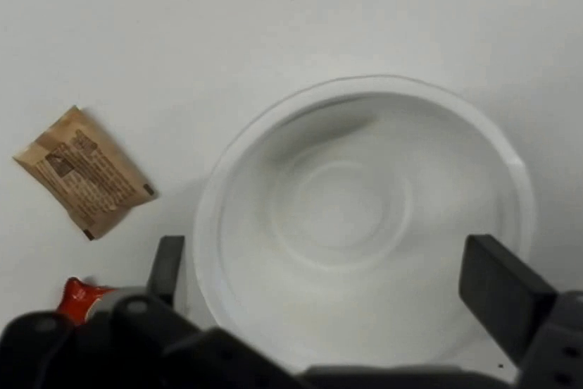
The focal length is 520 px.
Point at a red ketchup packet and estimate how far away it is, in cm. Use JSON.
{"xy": [84, 294], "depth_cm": 29.9}
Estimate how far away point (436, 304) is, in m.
0.31
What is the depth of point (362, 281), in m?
0.31
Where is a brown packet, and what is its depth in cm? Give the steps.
Pixel: (74, 160)
Edge pixels: (46, 130), (125, 215)
Apparent size = √((125 - 46)² + (215 - 130)²) = 116 px
Real size ≈ 6.1 cm
Depth = focal length × real size / apparent size = 520 × 6.1 / 116 = 27.3 cm
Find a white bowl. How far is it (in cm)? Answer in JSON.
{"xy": [372, 170], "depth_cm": 28.2}
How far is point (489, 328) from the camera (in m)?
0.14
